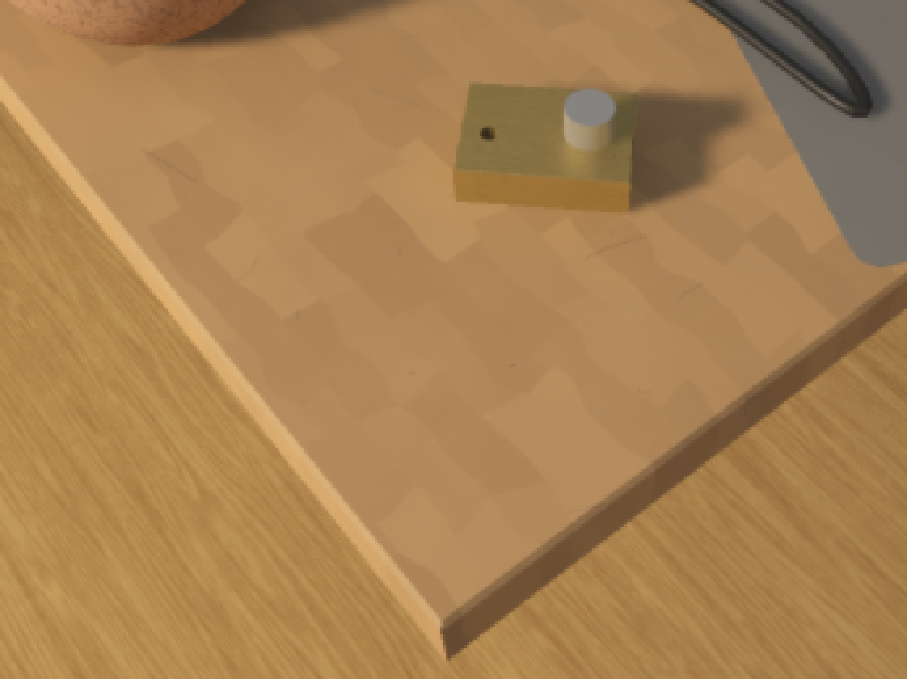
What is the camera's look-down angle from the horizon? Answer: roughly 55°
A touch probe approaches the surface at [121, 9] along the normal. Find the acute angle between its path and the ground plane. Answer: roughly 8°
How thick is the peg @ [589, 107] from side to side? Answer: roughly 0.02 m
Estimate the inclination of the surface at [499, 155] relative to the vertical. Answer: roughly 90°
